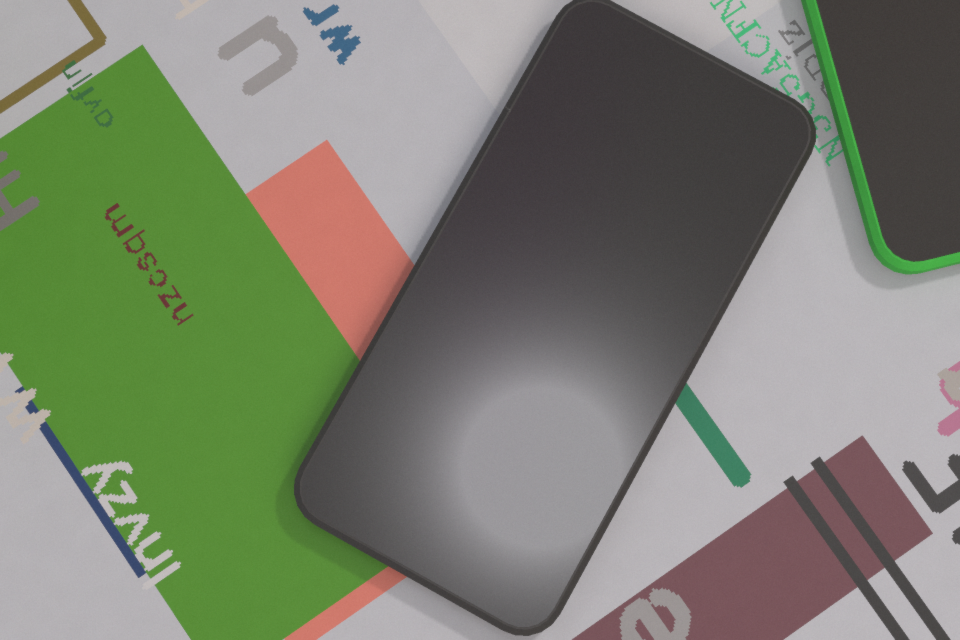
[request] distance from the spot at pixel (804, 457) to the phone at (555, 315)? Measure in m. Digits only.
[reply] 0.068
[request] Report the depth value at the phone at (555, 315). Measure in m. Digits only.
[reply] 0.469
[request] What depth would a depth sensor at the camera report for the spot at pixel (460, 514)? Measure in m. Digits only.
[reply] 0.462
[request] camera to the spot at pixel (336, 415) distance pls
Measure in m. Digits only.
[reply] 0.466
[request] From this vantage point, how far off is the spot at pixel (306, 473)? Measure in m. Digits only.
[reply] 0.464
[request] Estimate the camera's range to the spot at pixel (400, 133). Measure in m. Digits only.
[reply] 0.483
